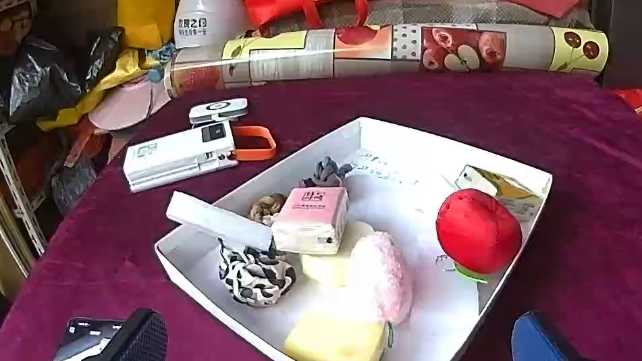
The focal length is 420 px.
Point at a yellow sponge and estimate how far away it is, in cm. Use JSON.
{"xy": [343, 349], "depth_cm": 26.4}
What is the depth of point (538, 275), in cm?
32.7
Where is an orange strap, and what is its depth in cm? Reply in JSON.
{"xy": [252, 154], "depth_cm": 51.5}
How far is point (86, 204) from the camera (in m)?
0.466
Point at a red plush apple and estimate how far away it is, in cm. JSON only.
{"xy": [478, 233], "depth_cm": 29.1}
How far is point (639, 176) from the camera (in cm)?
42.9
